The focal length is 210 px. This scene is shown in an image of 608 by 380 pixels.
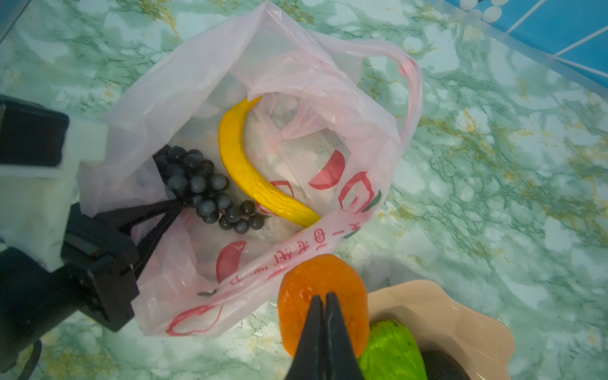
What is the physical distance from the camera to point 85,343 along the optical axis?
25.1 cm

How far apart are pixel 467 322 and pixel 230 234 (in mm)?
294

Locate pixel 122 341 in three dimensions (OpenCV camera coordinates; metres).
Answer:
(-0.237, 0.175, 0.253)

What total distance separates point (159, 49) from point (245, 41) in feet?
0.688

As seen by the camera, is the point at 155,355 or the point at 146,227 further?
the point at 155,355

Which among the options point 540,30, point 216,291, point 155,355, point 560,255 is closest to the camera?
point 216,291

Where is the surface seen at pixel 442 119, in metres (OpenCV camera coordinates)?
(0.175, -0.088, 0.305)

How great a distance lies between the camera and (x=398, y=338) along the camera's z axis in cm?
22.3

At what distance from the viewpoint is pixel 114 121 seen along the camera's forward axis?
0.163 meters

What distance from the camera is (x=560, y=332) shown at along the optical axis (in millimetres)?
285

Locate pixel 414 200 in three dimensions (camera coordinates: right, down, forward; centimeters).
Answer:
(12.9, 2.1, 29.1)

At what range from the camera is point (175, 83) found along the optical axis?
170mm

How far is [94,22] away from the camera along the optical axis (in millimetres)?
292

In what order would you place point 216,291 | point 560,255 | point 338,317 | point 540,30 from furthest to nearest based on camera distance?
point 540,30 → point 560,255 → point 216,291 → point 338,317

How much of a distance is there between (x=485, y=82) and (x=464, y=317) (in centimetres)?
30.3

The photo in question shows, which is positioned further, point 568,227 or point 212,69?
point 568,227

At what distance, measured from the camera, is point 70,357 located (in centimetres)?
24.8

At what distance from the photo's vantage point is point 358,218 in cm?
22.1

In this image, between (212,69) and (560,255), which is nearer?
(212,69)

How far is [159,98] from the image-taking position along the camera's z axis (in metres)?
0.168

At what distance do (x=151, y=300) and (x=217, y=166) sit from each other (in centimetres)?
15.1

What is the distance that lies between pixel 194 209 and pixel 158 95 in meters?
0.146

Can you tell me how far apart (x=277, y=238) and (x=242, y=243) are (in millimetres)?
45
